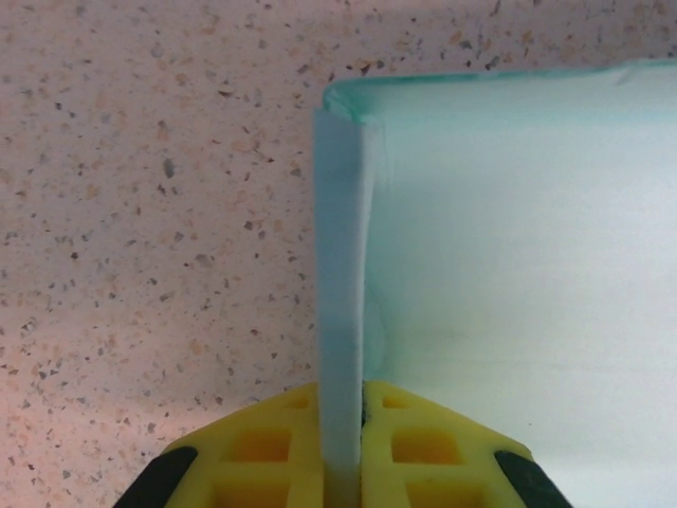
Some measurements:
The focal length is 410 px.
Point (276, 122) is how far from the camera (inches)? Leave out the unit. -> 4
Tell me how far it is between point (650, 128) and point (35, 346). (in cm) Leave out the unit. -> 18
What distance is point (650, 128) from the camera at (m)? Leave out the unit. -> 0.09
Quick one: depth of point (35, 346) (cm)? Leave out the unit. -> 13
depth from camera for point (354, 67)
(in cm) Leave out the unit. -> 11
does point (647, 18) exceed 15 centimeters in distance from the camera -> no
